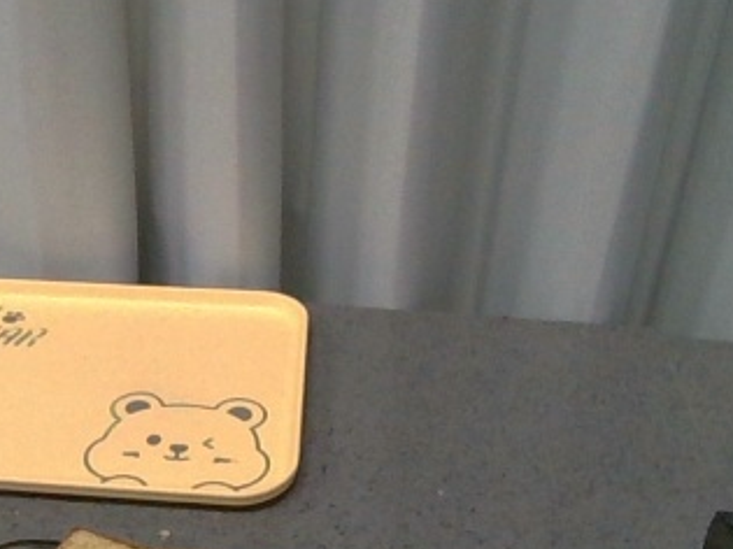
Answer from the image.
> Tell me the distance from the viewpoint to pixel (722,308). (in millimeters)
I'd estimate 722 millimeters.
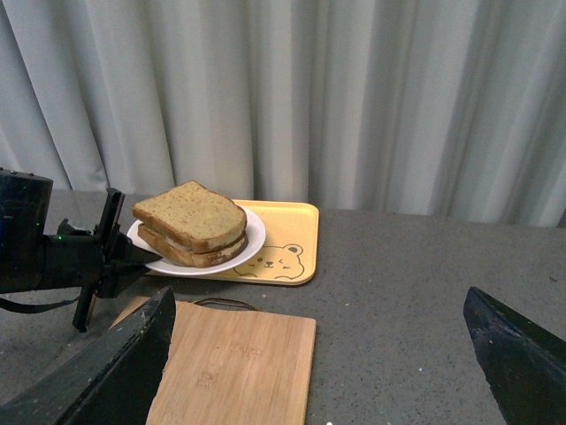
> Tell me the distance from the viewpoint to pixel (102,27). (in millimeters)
I'd estimate 557 millimeters.
